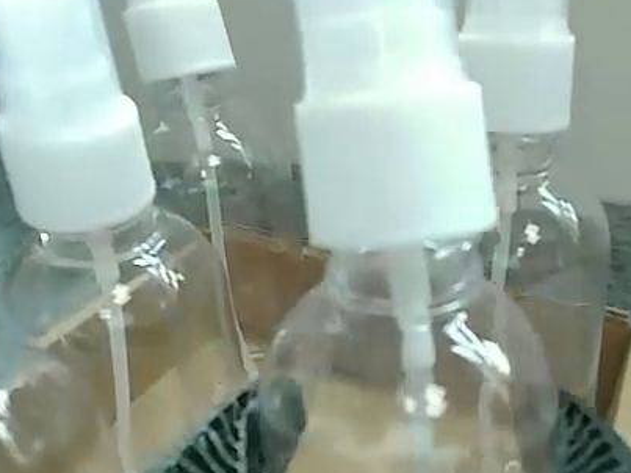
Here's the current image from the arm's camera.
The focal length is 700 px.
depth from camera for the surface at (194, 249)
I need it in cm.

Looks like 14.6 centimeters.

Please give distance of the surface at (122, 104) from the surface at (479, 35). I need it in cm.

They're about 6.3 centimeters apart.

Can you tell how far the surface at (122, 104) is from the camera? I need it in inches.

It's about 4.9 inches away.

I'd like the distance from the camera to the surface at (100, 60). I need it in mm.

Roughly 119 millimeters from the viewpoint.

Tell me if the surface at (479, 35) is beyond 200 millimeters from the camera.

nope

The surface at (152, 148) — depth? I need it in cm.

It's 18.1 centimeters away.

